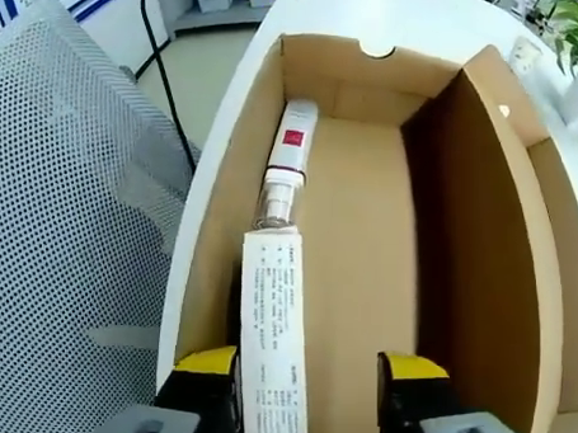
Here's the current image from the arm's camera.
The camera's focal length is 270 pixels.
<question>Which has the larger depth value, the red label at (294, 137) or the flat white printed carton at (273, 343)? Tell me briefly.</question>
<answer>The red label is deeper.</answer>
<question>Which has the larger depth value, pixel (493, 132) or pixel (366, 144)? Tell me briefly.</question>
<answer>Pixel (366, 144) is deeper.</answer>
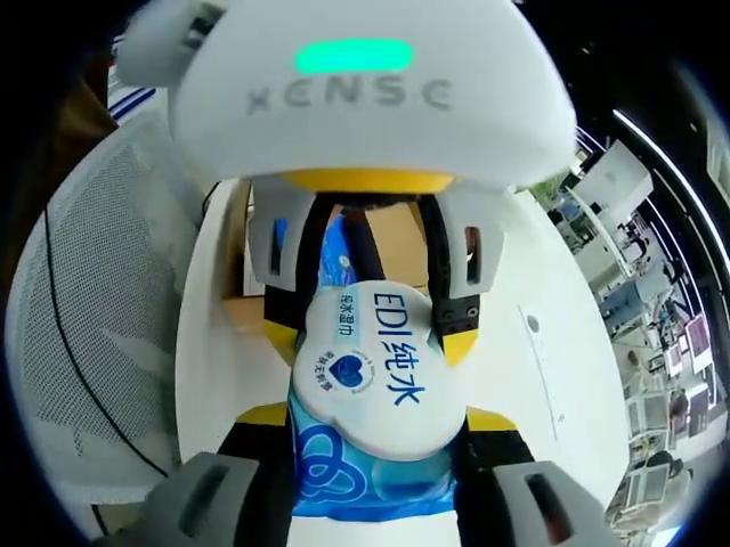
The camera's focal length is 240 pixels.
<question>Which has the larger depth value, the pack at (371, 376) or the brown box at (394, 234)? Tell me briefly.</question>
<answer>The brown box is deeper.</answer>
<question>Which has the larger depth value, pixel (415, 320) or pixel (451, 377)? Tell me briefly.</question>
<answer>Pixel (415, 320) is deeper.</answer>
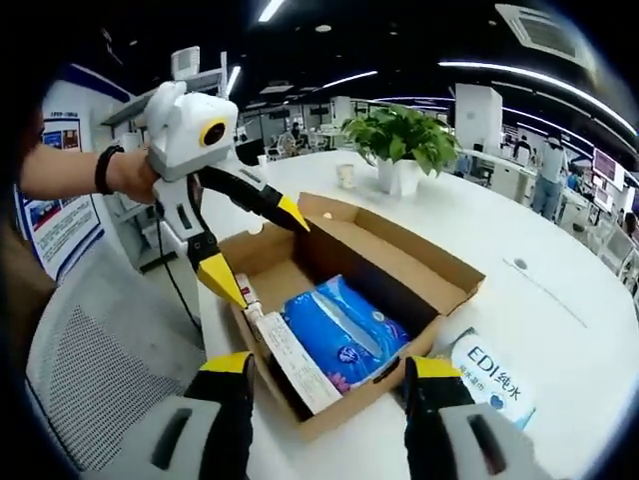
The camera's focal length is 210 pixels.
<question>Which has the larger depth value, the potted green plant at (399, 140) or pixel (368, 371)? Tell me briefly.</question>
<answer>The potted green plant at (399, 140) is deeper.</answer>
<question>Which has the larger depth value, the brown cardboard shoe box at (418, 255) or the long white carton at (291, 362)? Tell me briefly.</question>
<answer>The brown cardboard shoe box is deeper.</answer>
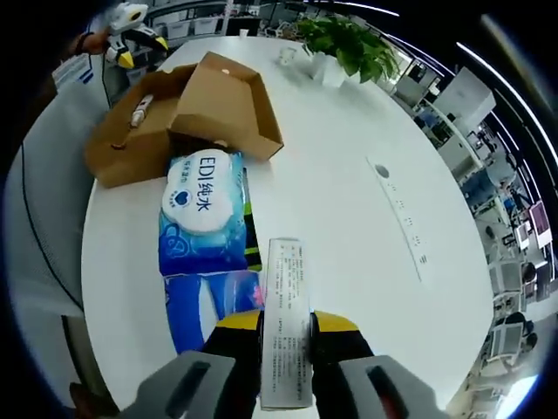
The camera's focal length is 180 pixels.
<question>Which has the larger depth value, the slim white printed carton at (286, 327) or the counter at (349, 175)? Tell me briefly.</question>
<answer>The counter is deeper.</answer>
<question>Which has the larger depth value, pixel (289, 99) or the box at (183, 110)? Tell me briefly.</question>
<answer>Pixel (289, 99) is deeper.</answer>
